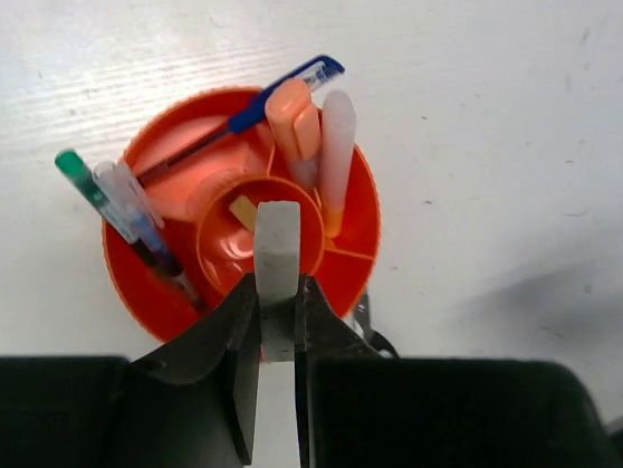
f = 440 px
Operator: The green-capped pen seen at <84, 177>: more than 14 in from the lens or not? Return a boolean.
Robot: false
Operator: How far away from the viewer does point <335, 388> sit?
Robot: 3.7 cm
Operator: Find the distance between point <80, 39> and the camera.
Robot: 27.2 cm
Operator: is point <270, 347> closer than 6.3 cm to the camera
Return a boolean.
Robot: false
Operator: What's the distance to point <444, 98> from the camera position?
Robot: 36.0 cm
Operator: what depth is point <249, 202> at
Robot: 21.3 cm
